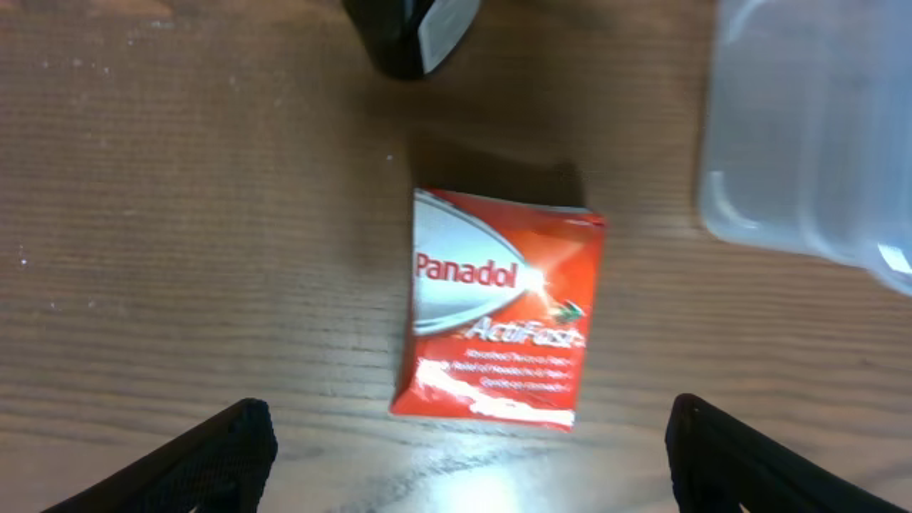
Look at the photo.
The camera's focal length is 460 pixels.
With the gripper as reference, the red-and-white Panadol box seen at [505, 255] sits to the right.
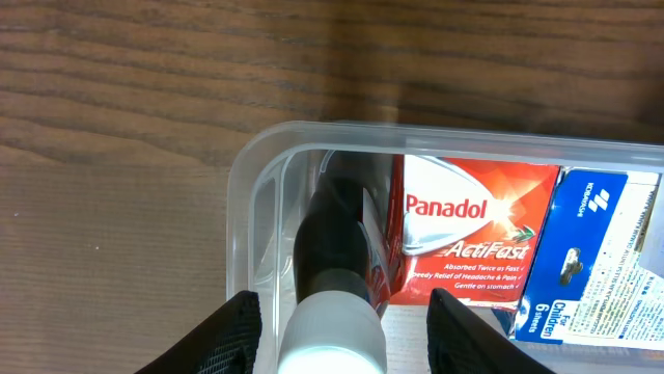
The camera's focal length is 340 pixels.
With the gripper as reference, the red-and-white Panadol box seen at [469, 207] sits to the right.
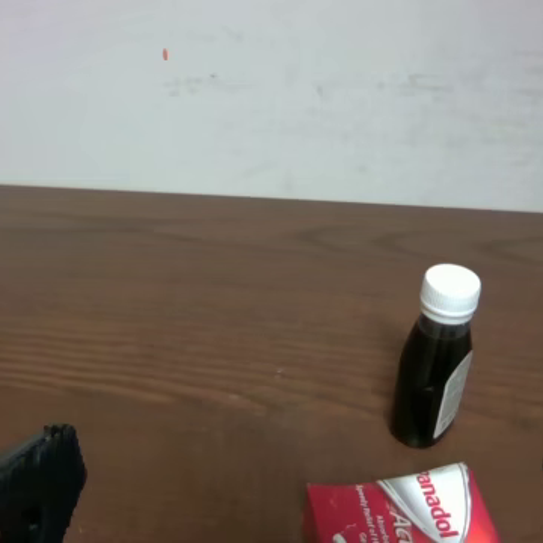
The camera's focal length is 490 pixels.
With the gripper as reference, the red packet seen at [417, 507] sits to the right.
